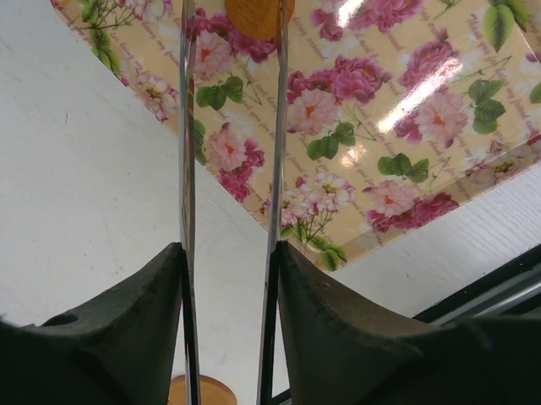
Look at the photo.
- L/R of the floral tray at (x=439, y=88) w.r.t. gripper: right
- remaining stroke from fingertips to the tan coaster at (x=260, y=25) (millimeters): 151
- the tan coaster at (x=260, y=25) left/right of gripper: right
